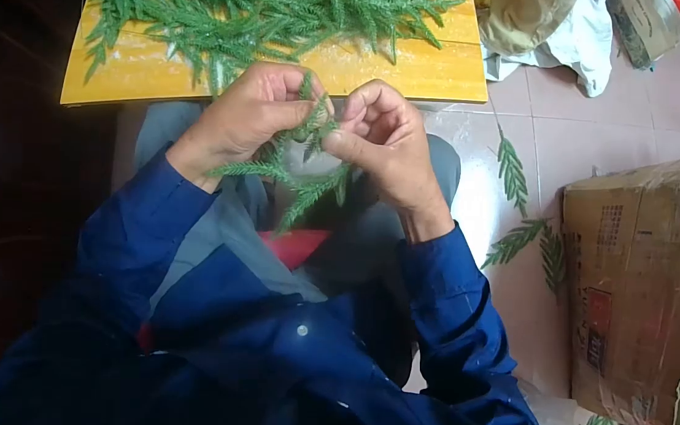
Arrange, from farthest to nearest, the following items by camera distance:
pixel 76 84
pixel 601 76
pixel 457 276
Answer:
pixel 601 76
pixel 76 84
pixel 457 276

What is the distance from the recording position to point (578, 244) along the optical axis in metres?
0.90

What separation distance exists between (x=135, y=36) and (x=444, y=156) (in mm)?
461

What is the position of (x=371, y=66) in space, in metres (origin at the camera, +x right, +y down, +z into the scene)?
(0.039, -0.180, 0.444)

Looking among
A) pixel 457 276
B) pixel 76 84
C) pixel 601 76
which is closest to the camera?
pixel 457 276

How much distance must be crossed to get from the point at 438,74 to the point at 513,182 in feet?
2.13

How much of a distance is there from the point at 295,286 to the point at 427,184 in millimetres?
232

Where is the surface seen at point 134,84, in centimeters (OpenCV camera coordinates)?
(-27.0, -15.7, 41.9)

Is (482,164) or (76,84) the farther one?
(482,164)

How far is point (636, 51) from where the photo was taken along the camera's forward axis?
0.99 meters

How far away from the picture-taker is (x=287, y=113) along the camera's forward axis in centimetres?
29.2

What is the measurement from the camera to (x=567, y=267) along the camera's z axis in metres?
0.98

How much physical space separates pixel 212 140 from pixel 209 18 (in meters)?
0.24

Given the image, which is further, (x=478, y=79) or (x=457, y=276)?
(x=478, y=79)

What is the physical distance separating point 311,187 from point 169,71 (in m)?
0.26

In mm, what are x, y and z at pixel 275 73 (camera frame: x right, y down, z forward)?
(-56, -117, 304)

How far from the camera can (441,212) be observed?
0.35 metres

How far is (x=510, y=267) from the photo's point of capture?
981 millimetres

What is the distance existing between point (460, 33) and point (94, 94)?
50.8 cm

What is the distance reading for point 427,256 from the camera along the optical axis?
365 mm

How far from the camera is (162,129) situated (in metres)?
0.43

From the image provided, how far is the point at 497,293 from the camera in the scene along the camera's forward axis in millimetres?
974

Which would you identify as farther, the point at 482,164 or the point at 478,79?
the point at 482,164
